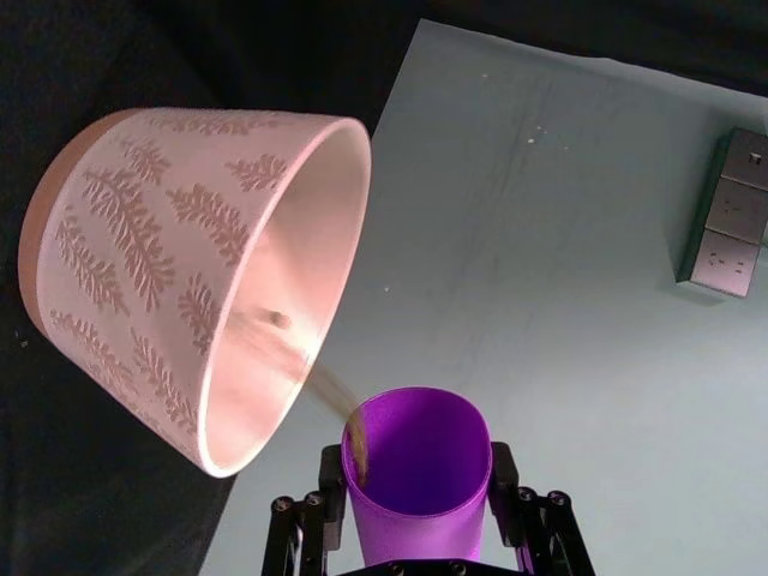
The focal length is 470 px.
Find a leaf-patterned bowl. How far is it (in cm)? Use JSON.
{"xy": [193, 265], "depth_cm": 11.5}
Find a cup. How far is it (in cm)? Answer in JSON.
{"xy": [419, 481], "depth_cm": 17.5}
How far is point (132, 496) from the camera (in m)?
0.27
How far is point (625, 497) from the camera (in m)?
0.71
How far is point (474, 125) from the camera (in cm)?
79.1
